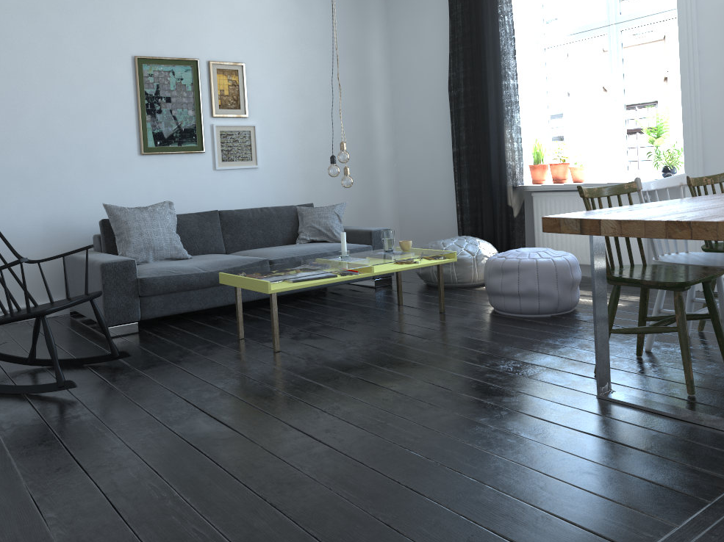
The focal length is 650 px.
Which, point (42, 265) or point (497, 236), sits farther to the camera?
point (497, 236)

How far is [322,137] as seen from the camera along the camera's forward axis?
632 centimetres

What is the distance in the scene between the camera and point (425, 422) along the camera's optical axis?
8.09ft

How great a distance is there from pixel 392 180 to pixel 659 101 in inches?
110

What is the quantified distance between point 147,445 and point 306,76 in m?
4.52

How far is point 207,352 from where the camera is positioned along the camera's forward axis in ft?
12.0

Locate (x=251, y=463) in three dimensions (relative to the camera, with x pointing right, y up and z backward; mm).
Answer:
(-361, -626, -2203)

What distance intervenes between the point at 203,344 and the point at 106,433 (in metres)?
1.30

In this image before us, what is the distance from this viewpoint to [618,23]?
5160mm

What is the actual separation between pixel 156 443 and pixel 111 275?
1.97 meters

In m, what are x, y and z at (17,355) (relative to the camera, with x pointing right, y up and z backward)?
(-2.02, -0.49, -3.85)

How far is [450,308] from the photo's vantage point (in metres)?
4.43

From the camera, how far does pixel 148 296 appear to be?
168 inches

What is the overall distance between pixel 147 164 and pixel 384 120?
8.52 feet

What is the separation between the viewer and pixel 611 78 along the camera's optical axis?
529 centimetres

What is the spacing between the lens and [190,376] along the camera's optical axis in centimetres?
322

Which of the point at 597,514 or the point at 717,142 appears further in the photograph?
the point at 717,142

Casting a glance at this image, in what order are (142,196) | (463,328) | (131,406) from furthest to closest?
(142,196) → (463,328) → (131,406)

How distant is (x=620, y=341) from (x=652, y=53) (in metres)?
2.81

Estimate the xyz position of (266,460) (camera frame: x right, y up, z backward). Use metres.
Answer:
(-0.32, -0.62, -2.22)

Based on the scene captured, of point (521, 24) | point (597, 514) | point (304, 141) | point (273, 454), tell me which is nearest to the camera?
point (597, 514)

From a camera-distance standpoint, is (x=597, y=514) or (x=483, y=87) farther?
(x=483, y=87)

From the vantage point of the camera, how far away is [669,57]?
16.1ft
